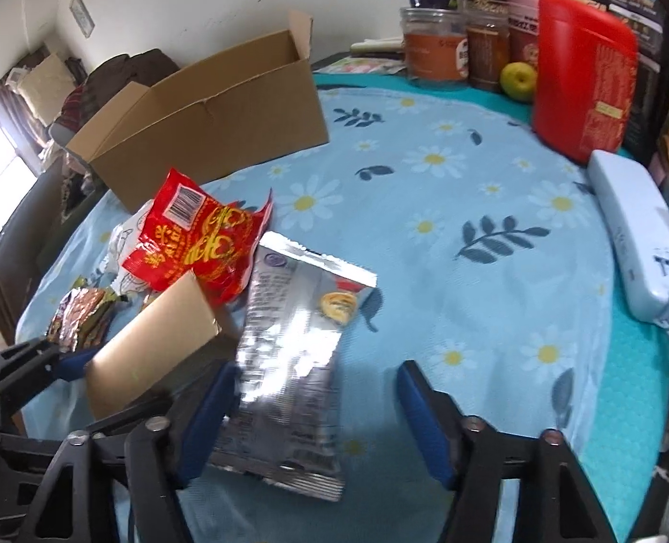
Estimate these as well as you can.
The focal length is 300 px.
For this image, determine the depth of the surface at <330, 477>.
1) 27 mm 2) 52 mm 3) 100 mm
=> 3)
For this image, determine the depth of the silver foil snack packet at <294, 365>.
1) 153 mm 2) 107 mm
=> 2)
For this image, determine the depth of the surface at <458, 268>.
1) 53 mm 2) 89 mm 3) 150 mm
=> 3)
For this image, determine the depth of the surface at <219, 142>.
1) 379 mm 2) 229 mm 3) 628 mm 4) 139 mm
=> 2)
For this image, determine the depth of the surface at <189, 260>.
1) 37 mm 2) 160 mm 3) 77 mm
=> 2)
